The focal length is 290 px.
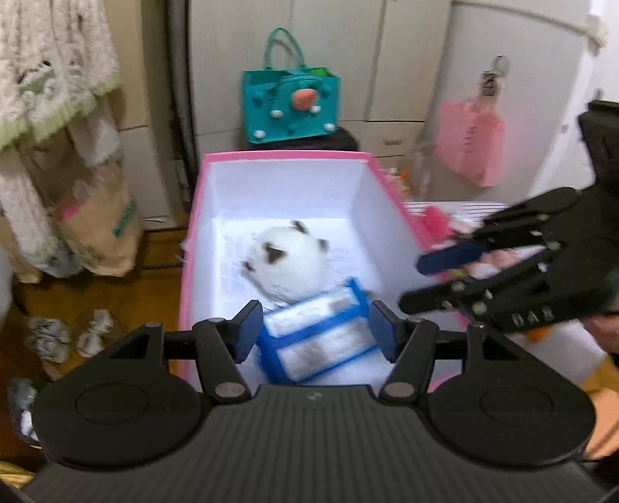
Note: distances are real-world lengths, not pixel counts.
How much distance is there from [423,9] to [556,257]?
47.81 inches

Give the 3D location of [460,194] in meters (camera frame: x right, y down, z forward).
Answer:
(0.635, -0.193, 1.118)

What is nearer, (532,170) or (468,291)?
(468,291)

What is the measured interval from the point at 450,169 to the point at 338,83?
65.7cm

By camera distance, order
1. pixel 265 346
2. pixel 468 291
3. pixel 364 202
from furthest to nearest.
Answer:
pixel 364 202 → pixel 265 346 → pixel 468 291

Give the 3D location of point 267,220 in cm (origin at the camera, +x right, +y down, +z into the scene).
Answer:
(-6.1, -2.6, 39.3)

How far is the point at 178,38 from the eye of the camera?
2.585 feet

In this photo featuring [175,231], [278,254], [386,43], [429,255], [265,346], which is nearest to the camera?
[429,255]

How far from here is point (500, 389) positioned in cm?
5.1

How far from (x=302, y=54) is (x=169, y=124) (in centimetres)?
63.7

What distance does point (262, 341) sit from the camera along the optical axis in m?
0.25

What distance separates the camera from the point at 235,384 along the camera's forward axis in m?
0.06

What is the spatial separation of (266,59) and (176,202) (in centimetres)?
77.7

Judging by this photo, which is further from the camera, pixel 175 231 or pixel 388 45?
pixel 175 231

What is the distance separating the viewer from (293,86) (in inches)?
29.19

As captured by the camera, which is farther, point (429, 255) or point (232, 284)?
point (232, 284)

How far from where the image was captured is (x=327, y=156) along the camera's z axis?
1.134 ft

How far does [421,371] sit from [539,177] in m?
1.01

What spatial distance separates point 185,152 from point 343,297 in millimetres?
1108

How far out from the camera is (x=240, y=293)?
309 millimetres

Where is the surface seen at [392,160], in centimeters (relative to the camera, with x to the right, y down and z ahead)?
(39.1, -38.8, 134.8)

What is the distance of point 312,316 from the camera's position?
27.1 centimetres

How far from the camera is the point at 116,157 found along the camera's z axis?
0.89 metres
